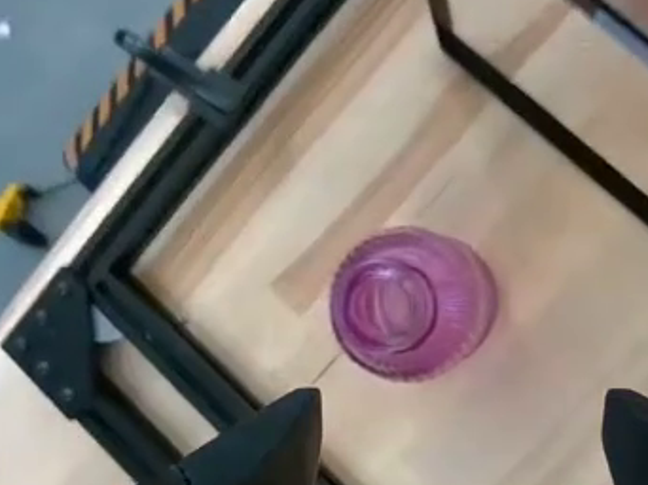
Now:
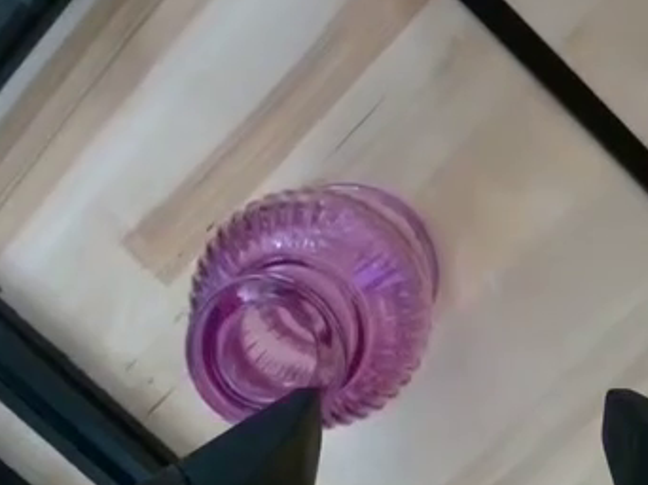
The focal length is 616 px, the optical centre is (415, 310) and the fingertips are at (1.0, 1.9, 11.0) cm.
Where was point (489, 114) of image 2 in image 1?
[533, 183]
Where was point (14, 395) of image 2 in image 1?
[197, 394]
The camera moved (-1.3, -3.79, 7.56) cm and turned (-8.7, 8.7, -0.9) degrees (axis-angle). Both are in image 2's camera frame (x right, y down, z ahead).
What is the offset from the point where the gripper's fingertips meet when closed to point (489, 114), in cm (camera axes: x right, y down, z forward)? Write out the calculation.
In image 1: (533, 183)
Lens distortion: small
With the camera's turn undone = (533, 183) rotated by (8.7, -8.7, 0.9) degrees = (444, 86)
Shift in x = 444 − 489 = -45 px
Pixels from centre = 444 − 415 = 29 px
Depth = (focal length × move right − pixels from centre × move ahead) / shift = (616 × (-1.3) − 29 × 7.56) / (-45) = (-800.8 − 219.24) / (-45) = -1020.04 / (-45) = 22.7 cm
Right of the camera = (x − centre x) × depth / focal length = (489 − 415) × 22.7 / 616 = 2.7 cm
Down from the camera = (y − centre y) × depth / focal length = (114 − 310) × 22.7 / 616 = -7.2 cm
Offset = (right, down, depth) − fingertips = (2.7, -7.2, 22.7) − (1.0, 1.9, 11.0) = (1.7, -9.1, 11.7) cm
Would the fingertips close on that exact spot? no
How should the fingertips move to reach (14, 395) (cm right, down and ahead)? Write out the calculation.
In image 1: (197, 394)
Lens distortion: small
With the camera's turn undone = (197, 394) rotated by (8.7, -8.7, 0.9) degrees = (87, 298)
Shift in y = 298 − 395 = -97 px
Pixels from centre = 298 − 310 = -12 px
Depth = (focal length × move down − pixels from centre × move ahead) / shift = (616 × (-3.79) − (-12) × 7.56) / (-97) = (-2334.64 − (-90.72)) / (-97) = -2243.92 / (-97) = 23.1 cm
Right of the camera ≈ -15.2 cm
Down from the camera ≈ 3.2 cm
Offset = (right, down, depth) − fingertips = (-15.2, 3.2, 23.1) − (1.0, 1.9, 11.0) = (-16.2, 1.3, 12.1) cm
Would the fingertips close on that exact spot? no
